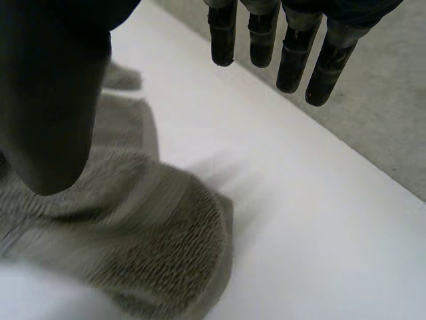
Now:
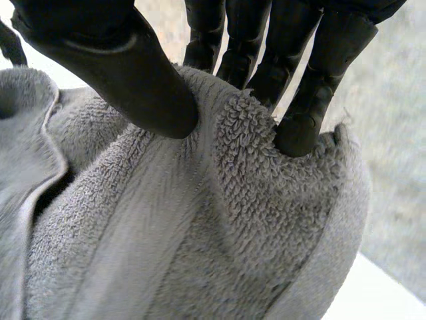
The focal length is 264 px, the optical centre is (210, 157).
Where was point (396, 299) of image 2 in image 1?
out of view
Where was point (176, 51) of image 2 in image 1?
out of view
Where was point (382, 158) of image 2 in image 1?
out of view
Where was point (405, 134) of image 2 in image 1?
out of view
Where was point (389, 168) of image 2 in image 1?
out of view
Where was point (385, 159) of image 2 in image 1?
out of view
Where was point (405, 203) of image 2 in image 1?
out of view
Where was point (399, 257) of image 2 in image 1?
out of view
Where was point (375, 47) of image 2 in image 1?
out of view
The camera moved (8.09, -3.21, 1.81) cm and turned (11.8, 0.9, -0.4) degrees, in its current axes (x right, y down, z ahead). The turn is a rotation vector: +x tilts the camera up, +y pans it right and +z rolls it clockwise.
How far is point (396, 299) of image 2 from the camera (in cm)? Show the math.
Match in image 1: out of view, so can't triangulate
Depth by eye ~ 44.2 cm
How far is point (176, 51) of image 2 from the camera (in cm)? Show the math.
Match in image 1: out of view, so can't triangulate
Depth by eye ~ 73.1 cm
